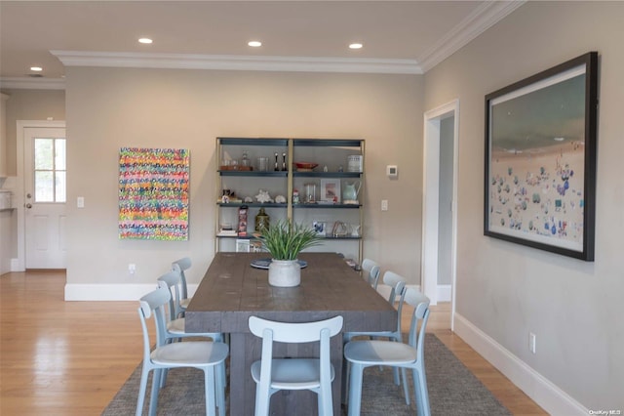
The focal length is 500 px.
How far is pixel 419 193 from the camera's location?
5.72m

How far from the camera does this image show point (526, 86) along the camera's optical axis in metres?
3.23

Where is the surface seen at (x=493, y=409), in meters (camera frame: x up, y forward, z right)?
(-1.20, 2.97, 1.09)

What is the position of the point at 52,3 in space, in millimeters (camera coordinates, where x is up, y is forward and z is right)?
(1596, 3879, -2031)

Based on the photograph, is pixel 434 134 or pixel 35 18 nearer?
pixel 35 18

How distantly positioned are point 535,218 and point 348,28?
236 centimetres

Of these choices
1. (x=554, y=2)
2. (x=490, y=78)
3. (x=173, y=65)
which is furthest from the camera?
(x=173, y=65)

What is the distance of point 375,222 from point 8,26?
13.5 feet

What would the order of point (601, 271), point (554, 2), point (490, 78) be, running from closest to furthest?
1. point (601, 271)
2. point (554, 2)
3. point (490, 78)

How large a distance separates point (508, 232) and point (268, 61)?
128 inches

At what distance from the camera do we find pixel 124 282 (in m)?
5.59

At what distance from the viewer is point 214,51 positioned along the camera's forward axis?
5.22m

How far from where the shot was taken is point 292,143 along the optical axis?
17.6 feet

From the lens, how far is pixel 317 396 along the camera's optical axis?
2.52m

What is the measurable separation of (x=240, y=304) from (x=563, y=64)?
2.20 metres

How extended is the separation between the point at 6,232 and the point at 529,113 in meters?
7.01

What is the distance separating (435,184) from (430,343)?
202 cm

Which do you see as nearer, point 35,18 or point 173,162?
point 35,18

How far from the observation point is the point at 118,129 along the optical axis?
5500 millimetres

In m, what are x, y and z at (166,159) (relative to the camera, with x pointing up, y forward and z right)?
(0.53, 5.47, -1.61)

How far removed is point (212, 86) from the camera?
5520 mm

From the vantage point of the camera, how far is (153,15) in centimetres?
411

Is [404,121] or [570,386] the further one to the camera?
[404,121]
